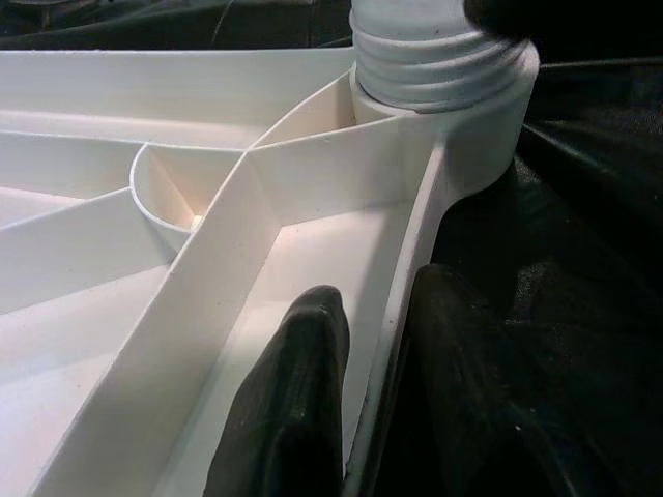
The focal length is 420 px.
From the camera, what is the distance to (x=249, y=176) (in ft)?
0.498

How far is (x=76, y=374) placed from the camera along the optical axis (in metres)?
0.152

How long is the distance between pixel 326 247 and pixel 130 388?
0.259 feet

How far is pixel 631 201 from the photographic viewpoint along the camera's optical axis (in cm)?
12.6

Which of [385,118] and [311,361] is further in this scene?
[385,118]

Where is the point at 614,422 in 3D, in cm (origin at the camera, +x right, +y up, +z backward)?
(6.4, -4.1, -9.6)

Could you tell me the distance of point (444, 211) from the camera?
136mm

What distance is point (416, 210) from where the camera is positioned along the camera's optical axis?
108 millimetres

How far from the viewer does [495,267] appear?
0.127m

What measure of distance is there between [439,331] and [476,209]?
79 millimetres

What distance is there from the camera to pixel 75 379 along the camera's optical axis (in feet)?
0.495

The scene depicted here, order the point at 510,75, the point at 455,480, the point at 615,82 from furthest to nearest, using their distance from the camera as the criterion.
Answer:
1. the point at 615,82
2. the point at 510,75
3. the point at 455,480

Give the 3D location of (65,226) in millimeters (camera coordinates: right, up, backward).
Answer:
(-101, 8, -157)

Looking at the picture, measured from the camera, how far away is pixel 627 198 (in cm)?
12.7

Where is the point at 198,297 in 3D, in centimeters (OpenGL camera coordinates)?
(-4.2, -1.6, -12.9)

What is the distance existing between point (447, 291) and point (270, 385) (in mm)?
37

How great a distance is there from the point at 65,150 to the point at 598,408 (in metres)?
0.221

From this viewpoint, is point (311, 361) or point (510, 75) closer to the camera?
point (311, 361)

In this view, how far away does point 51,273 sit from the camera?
170 millimetres

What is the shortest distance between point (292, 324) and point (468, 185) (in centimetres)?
8.6

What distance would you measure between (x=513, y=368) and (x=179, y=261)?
3.67 inches

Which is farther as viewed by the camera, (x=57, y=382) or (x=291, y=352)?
(x=57, y=382)

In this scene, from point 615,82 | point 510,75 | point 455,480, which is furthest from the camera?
point 615,82
